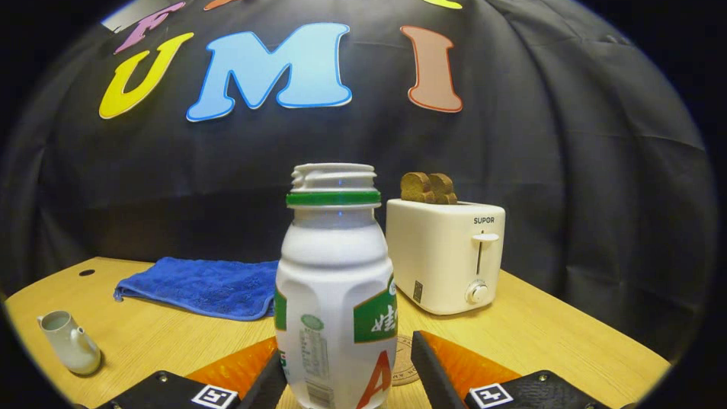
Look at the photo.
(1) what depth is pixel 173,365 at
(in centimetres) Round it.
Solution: approx. 14 centimeters
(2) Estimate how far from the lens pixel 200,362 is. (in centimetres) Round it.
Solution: approx. 16 centimeters
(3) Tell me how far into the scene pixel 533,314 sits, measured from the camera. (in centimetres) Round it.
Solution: approx. 25 centimeters
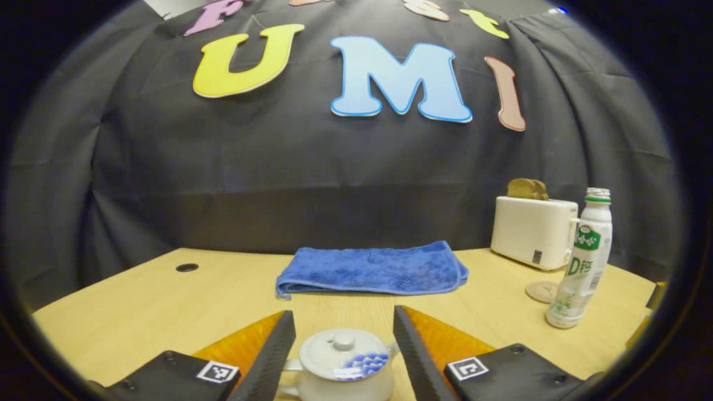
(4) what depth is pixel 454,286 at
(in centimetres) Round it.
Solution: approx. 35 centimeters
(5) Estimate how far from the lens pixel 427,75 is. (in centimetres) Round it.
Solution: approx. 53 centimeters
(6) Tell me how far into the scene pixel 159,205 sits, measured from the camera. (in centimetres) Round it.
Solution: approx. 50 centimeters
